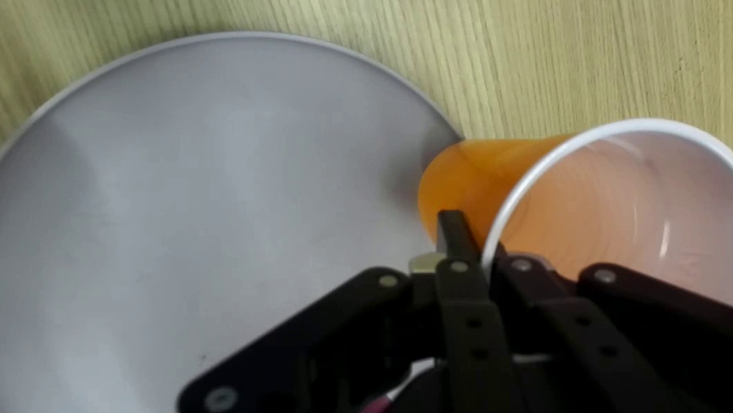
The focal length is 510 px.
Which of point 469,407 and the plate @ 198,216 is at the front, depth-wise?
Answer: Point 469,407
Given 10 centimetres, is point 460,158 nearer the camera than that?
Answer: No
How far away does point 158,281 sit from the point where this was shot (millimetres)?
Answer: 248 millimetres
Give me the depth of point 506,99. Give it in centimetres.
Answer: 28 centimetres
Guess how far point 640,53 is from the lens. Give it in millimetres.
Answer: 299 millimetres
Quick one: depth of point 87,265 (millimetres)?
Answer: 236 millimetres
